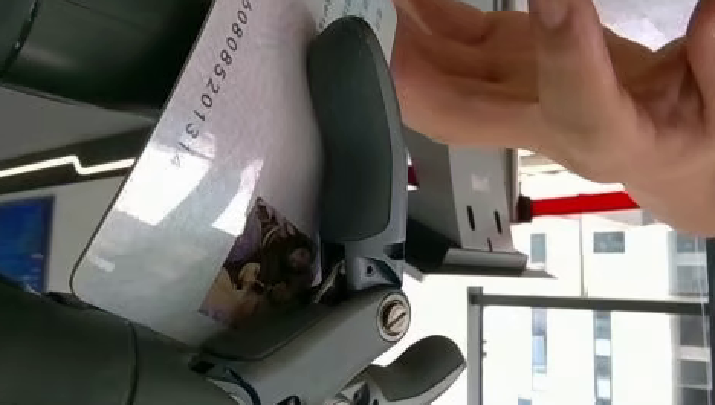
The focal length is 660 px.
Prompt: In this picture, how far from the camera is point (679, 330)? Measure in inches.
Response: 139.0 in

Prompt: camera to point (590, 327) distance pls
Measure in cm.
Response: 381.7 cm

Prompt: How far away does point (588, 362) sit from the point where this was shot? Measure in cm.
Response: 380.0 cm

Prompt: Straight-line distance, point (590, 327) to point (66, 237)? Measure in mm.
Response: 3856 mm

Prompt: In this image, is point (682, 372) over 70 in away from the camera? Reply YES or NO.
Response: YES

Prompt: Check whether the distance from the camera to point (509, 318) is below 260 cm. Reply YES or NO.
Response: NO

